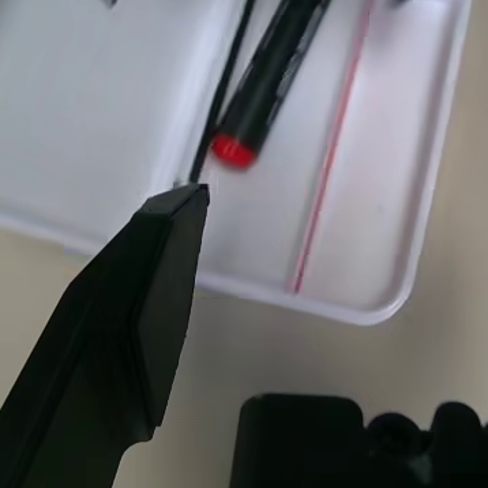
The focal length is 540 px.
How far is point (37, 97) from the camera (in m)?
0.143
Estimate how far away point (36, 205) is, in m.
0.145
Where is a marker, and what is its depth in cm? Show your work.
Location: (254, 107)
Edge pixels: (272, 23), (311, 41)
Apparent span = sqrt((311 - 272)^2 + (41 - 23)^2) = 43 px
Actual span: about 1.6 cm
Depth = focal length * actual span / apparent span = 540 * 1.6 / 43 = 20.1 cm
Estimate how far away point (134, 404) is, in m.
0.084
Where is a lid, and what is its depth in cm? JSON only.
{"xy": [87, 397], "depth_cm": 7.4}
